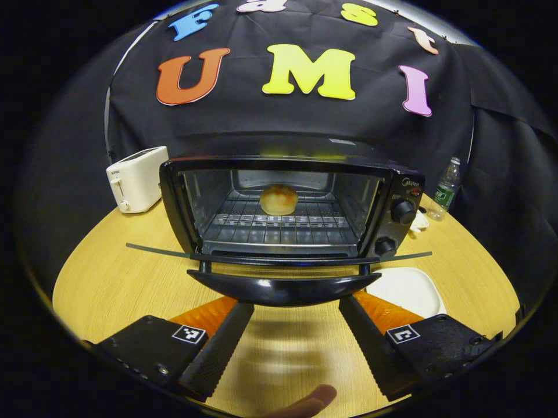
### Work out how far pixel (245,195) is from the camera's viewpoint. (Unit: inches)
It's about 15.9 in away.

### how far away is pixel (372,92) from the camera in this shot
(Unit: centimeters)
About 49.5 cm from the camera.

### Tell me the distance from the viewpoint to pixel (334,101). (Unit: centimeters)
The depth is 53.0 cm.

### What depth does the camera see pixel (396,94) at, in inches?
Maybe 18.6 in.

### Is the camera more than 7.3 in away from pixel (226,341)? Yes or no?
no

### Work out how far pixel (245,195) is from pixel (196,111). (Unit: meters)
It comes to 0.448 m.

